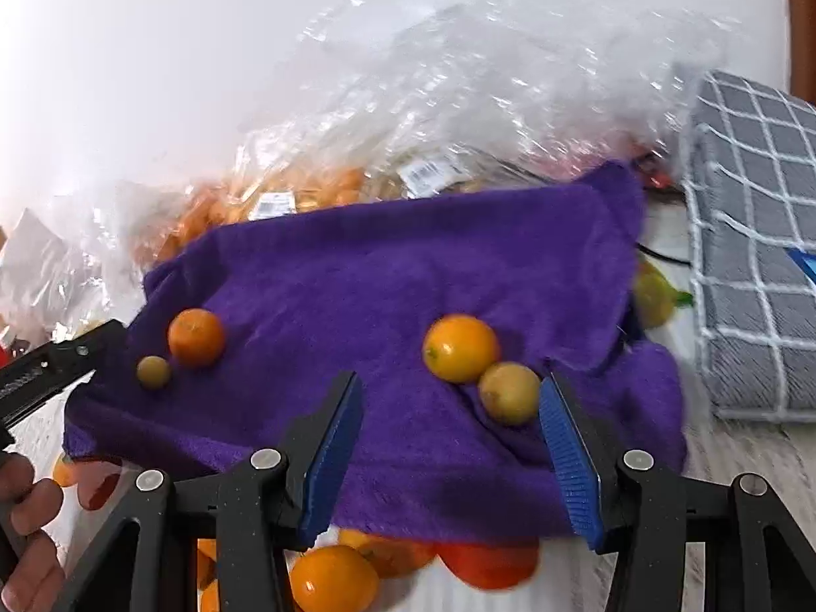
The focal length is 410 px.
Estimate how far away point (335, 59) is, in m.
0.357
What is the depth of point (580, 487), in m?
0.074
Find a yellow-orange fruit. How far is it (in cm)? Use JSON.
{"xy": [461, 348], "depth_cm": 18.1}
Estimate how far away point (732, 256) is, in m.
0.197
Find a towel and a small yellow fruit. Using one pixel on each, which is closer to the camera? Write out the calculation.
Towel: at (378, 277), depth ≈ 27.9 cm
Small yellow fruit: at (509, 393), depth ≈ 16.2 cm
Compare the depths: 16.2 < 27.9
Closer: small yellow fruit
